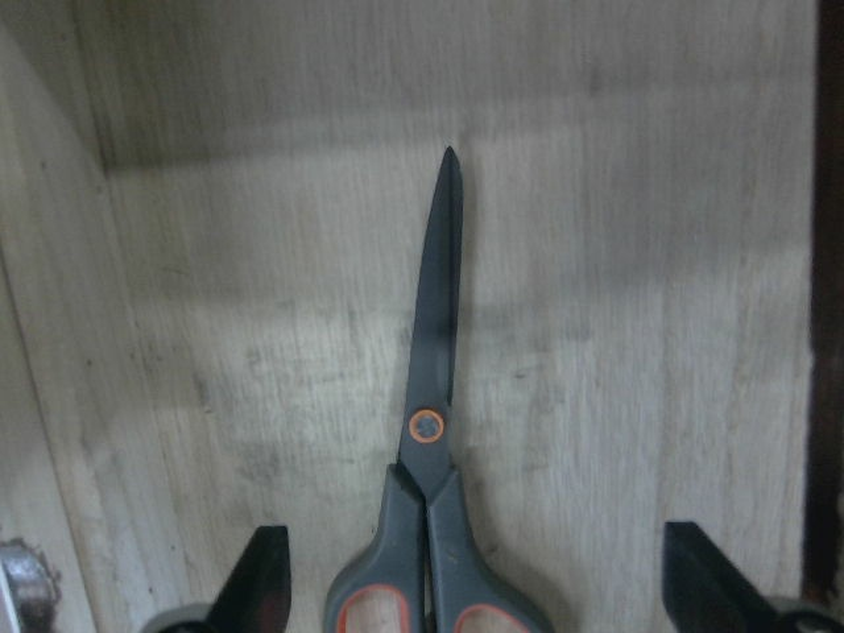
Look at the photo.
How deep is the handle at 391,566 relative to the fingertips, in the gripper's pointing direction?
roughly 3.3 cm
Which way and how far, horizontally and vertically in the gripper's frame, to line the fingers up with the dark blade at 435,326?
0.9 cm left, then 5.3 cm up
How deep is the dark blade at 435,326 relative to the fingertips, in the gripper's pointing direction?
roughly 2.7 cm
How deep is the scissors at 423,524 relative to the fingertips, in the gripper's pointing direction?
roughly 3.4 cm
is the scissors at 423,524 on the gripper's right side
no
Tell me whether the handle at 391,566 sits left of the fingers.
yes
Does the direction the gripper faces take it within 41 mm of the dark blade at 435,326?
no
